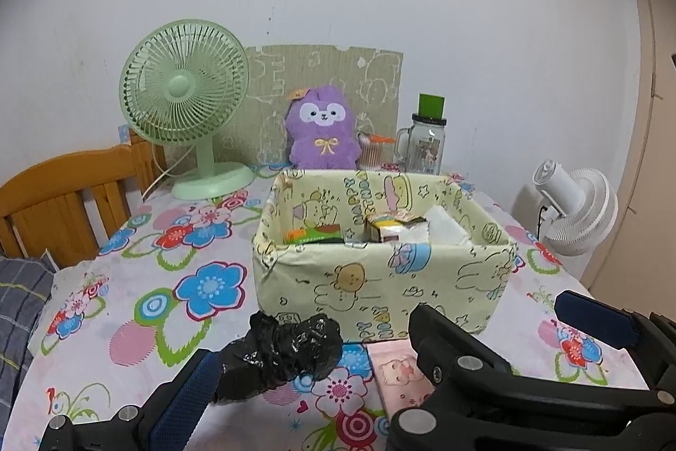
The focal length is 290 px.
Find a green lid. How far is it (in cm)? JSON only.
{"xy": [430, 105], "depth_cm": 48.9}
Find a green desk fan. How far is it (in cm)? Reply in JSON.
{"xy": [187, 95], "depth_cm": 33.7}
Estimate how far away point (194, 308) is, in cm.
26.7
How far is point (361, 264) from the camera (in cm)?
18.3
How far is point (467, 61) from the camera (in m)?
0.54
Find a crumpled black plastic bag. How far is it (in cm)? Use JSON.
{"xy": [286, 355], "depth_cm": 18.4}
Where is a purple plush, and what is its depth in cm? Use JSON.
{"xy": [322, 128], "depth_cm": 51.3}
